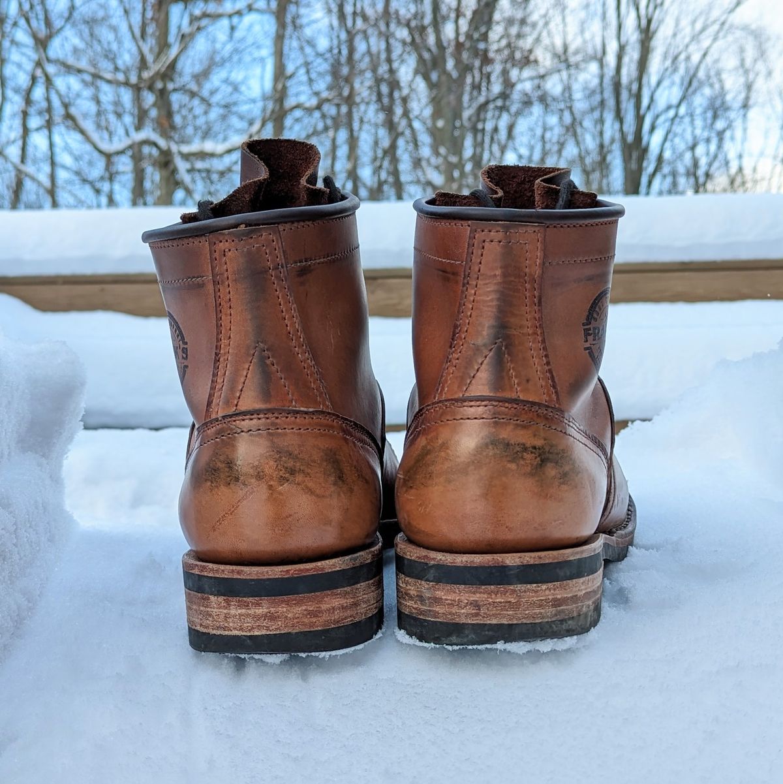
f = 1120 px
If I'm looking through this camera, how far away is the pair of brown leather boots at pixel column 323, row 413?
44.8 centimeters
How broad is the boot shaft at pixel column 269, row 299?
10.6 centimeters
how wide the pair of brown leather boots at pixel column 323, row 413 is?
20.2 centimeters
